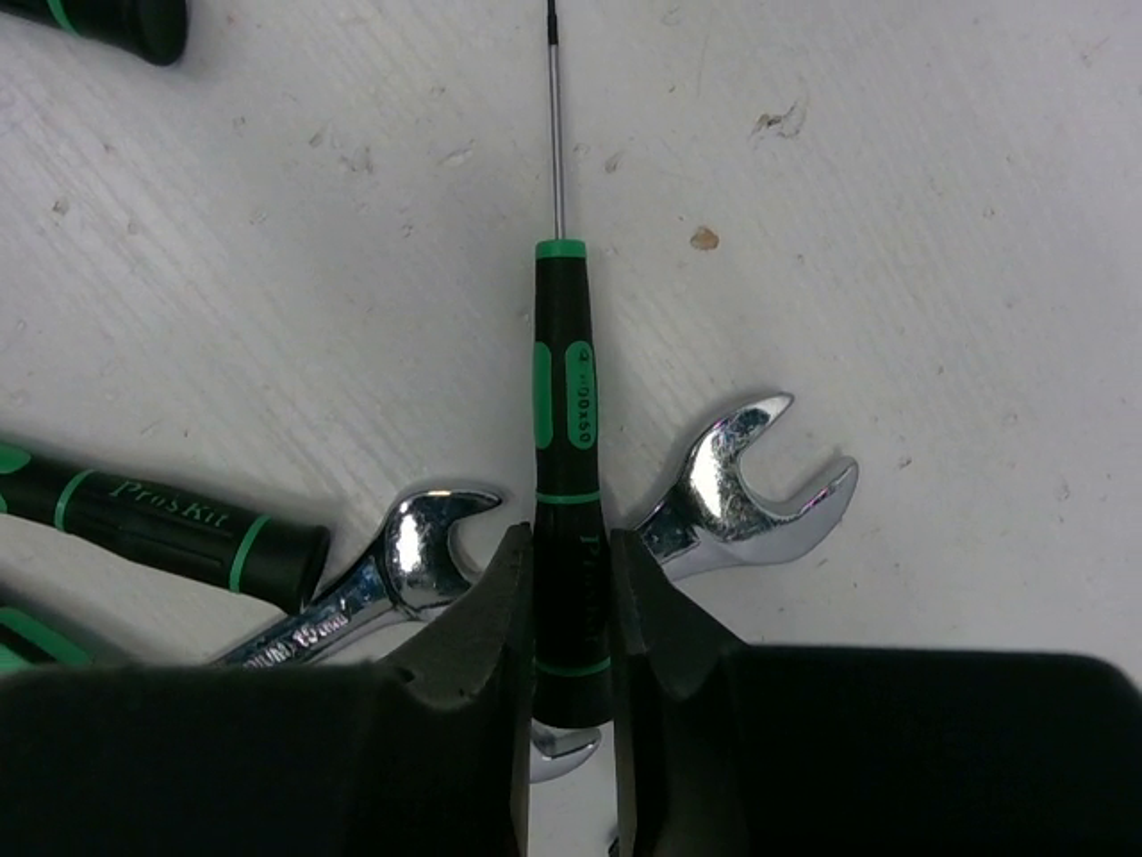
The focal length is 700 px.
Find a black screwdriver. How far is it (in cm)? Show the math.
Pixel: (197, 536)
Endpoints: (146, 564), (167, 487)
Span in pixels = sqrt((167 - 146)^2 + (564 - 487)^2) = 80 px
Real span ≈ 1.6 cm
Distance from the camera = focal length * real span / span in pixels = 700 * 1.6 / 80 = 14.0 cm
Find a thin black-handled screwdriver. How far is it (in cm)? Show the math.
Pixel: (573, 554)
Endpoints: (534, 364), (595, 364)
Span in pixels = 595 - 534 = 61 px
Real span ≈ 1.2 cm
Distance from the camera = focal length * real span / span in pixels = 700 * 1.2 / 61 = 13.8 cm
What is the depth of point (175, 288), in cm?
13.9
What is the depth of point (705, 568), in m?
0.163
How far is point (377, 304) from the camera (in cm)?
14.3
